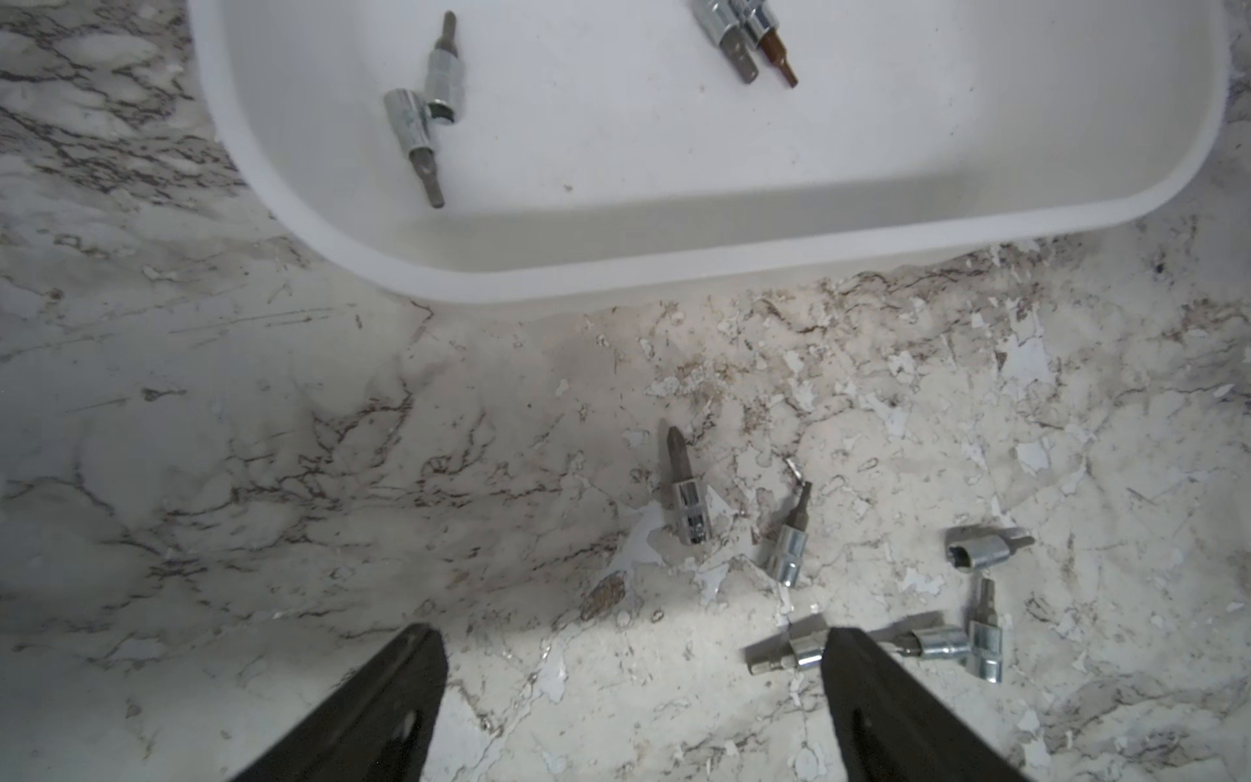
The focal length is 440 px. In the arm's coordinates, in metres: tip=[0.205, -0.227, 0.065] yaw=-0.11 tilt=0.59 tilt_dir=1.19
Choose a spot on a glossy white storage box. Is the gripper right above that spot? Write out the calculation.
Glossy white storage box: pixel (971, 123)
Spot straight below the gripper: (603, 572)
Error right in the image ≈ 0.146 m
Error up in the image ≈ 0.160 m
Image right, in the arm's axes = (cos(yaw), sin(yaw)) = (cos(-0.11), sin(-0.11)) = (0.994, -0.110)
Image up, in the arm's axes = (-sin(yaw), cos(yaw)) = (0.110, 0.994)
Move = error right × image right + error up × image up = 0.146 × (0.994, -0.110) + 0.160 × (0.110, 0.994) = (0.163, 0.143) m
New position = tip + move = (0.205, -0.227) + (0.163, 0.143) = (0.368, -0.084) m
Distance to move = √(0.163² + 0.143²) = 0.217 m
Lined up (within 0.02 m)? 0.217 ≥ 0.02, so no
